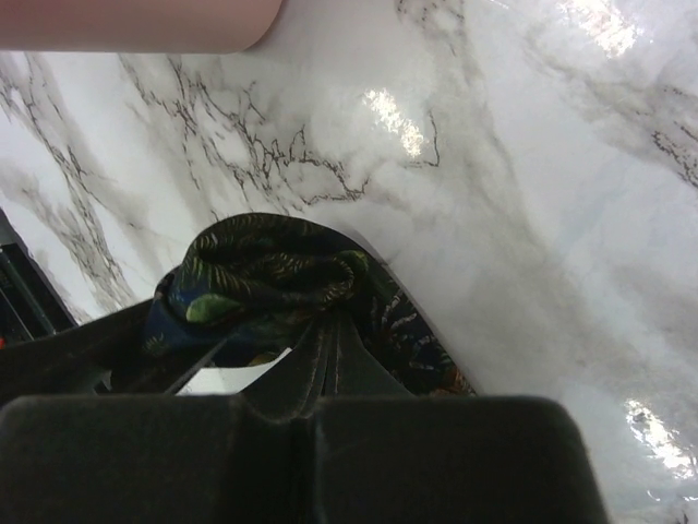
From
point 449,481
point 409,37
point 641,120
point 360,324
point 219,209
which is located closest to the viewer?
point 449,481

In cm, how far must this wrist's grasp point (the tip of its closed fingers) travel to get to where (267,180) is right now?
5.6

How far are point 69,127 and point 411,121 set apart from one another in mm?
183

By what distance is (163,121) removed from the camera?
17.4 centimetres

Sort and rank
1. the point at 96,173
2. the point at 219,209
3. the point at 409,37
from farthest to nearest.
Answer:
the point at 96,173 → the point at 219,209 → the point at 409,37

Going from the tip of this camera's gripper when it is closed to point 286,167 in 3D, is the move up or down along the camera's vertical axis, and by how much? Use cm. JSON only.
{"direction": "up", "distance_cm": 5.3}

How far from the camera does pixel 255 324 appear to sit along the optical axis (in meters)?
0.11

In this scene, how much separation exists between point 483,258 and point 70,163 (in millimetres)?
214

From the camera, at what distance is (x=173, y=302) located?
10.0 centimetres

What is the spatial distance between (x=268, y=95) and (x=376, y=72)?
4.1cm

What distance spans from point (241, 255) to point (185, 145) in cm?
8.9

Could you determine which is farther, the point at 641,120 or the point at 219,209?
the point at 219,209

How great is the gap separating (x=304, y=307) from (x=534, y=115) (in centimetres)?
7.6

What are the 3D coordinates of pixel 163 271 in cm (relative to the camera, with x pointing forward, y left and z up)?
(20.7, 9.2, -0.3)

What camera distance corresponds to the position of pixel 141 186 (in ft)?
0.64

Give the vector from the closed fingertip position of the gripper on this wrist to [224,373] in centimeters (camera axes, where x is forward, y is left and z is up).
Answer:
(5.7, 5.6, -3.3)

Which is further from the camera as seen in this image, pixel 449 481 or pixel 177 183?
pixel 177 183

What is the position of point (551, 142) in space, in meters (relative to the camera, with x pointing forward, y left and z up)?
(0.105, -0.049, 0.030)

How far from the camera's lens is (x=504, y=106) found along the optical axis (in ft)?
0.35

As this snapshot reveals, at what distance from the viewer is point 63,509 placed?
0.03 m

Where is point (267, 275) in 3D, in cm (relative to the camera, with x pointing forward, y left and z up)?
(10.9, 2.1, -0.3)

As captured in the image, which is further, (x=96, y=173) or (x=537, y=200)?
(x=96, y=173)

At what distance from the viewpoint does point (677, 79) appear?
89 mm

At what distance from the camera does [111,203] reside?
0.21 metres

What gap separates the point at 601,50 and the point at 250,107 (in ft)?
0.35

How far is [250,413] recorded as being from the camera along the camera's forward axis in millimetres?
39

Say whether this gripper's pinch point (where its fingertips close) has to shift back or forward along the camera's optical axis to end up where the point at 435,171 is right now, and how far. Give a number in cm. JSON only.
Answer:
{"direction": "back", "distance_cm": 2.7}
